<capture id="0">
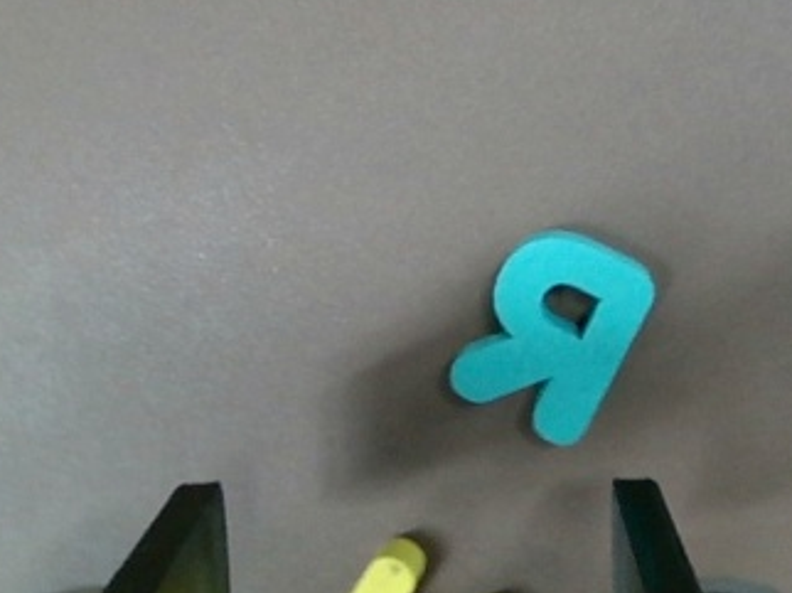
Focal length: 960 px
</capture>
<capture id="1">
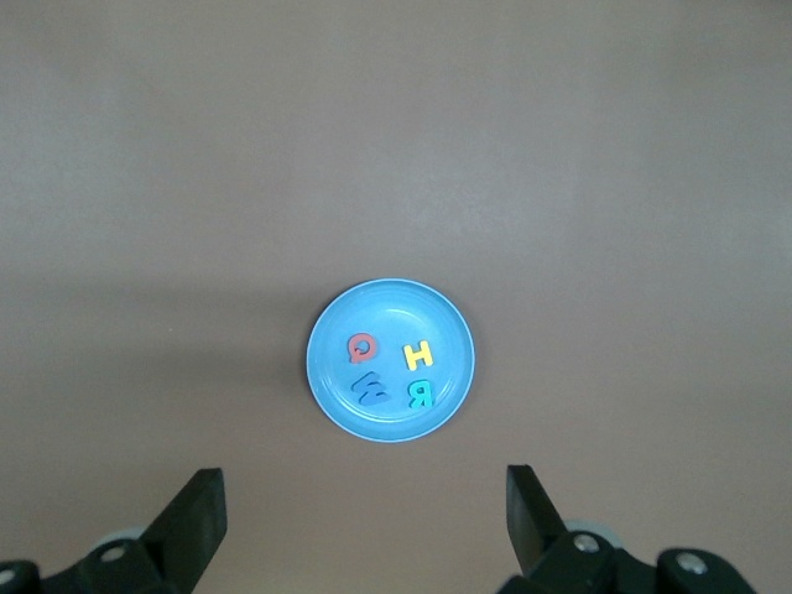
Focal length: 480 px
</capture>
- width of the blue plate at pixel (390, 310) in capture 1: 0.198 meters
